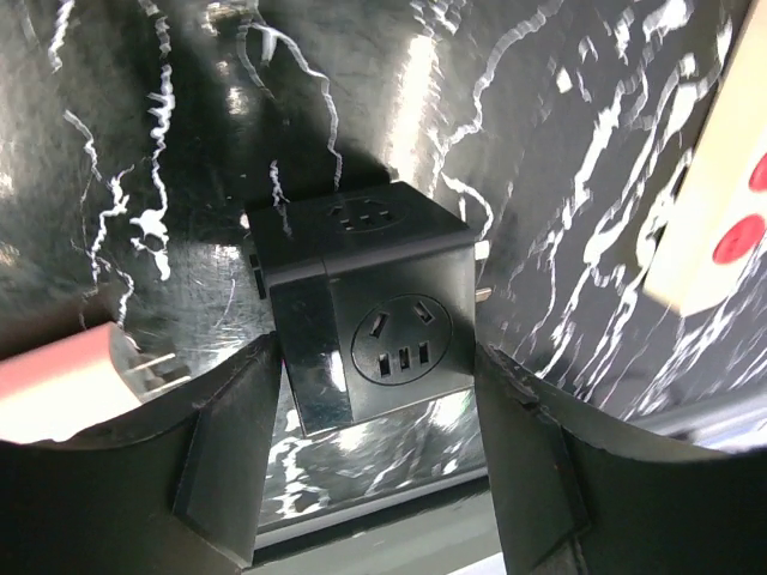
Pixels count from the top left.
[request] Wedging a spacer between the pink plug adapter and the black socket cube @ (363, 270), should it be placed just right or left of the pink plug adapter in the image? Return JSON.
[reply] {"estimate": "right"}
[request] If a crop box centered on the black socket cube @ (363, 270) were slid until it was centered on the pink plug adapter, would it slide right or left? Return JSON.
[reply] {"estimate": "left"}
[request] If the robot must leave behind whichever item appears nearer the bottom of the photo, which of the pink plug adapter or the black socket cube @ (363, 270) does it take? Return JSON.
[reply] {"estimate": "the black socket cube"}
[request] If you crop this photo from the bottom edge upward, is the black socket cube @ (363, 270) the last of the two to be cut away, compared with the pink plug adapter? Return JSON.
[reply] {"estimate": "yes"}
